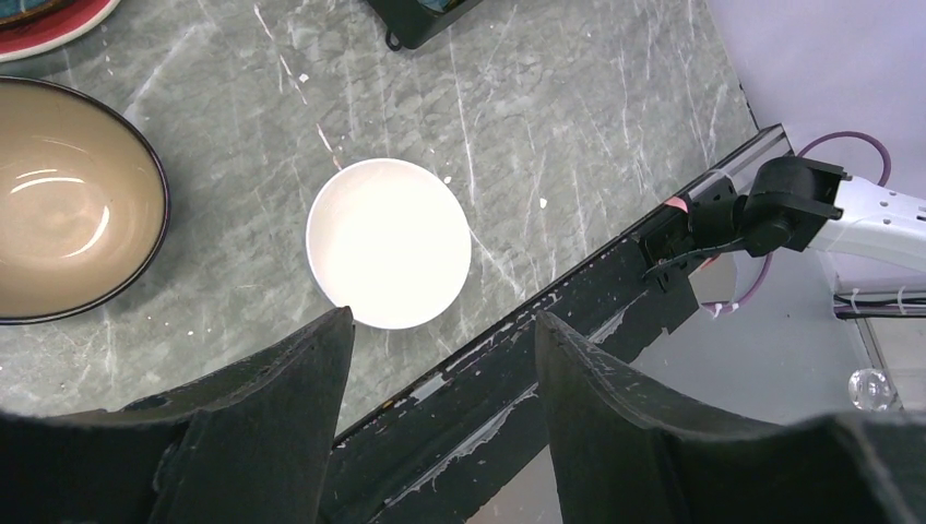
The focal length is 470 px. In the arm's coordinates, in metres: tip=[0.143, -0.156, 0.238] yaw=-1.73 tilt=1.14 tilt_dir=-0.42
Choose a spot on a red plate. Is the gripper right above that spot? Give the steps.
Red plate: pixel (36, 37)
Where the gripper would land: (301, 335)
Error right in the image ≈ -0.165 m
Error up in the image ≈ 0.164 m
Image right, in the arm's axes = (cos(yaw), sin(yaw)) = (cos(-1.73), sin(-1.73)) = (-0.159, -0.987)
Image up, in the arm's axes = (-sin(yaw), cos(yaw)) = (0.987, -0.159)
Move = error right × image right + error up × image up = -0.165 × (-0.159, -0.987) + 0.164 × (0.987, -0.159) = (0.188, 0.137) m
Target = tip + move = (0.143, -0.156) + (0.188, 0.137) = (0.331, -0.019) m
Length of the move = √(0.188² + 0.137²) = 0.233 m
Lined up (within 0.02 m)? 0.233 ≥ 0.02, so no
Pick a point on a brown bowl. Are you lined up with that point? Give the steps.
Brown bowl: pixel (85, 201)
Where the gripper would land: (301, 335)
Error right in the image ≈ -0.136 m
Error up in the image ≈ 0.076 m
Image right, in the arm's axes = (cos(yaw), sin(yaw)) = (cos(-1.73), sin(-1.73)) = (-0.159, -0.987)
Image up, in the arm's axes = (-sin(yaw), cos(yaw)) = (0.987, -0.159)
Move = error right × image right + error up × image up = -0.136 × (-0.159, -0.987) + 0.076 × (0.987, -0.159) = (0.097, 0.122) m
Target = tip + move = (0.143, -0.156) + (0.097, 0.122) = (0.240, -0.034) m
Length of the move = √(0.097² + 0.122²) = 0.156 m
Lined up (within 0.02 m)? 0.156 ≥ 0.02, so no
